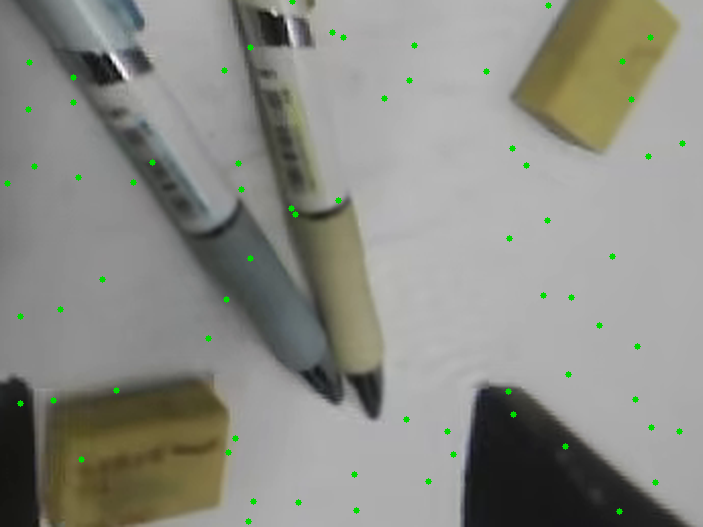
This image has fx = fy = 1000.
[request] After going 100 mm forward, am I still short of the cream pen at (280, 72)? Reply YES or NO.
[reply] NO
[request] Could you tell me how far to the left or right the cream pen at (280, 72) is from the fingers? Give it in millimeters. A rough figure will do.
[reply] right 6 mm
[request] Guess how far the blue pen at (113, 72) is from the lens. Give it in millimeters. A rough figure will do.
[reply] around 153 mm
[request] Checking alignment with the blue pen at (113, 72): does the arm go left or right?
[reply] left
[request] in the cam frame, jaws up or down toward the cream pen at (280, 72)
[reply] up
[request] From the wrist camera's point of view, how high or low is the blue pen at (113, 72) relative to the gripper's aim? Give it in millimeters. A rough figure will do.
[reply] up 34 mm
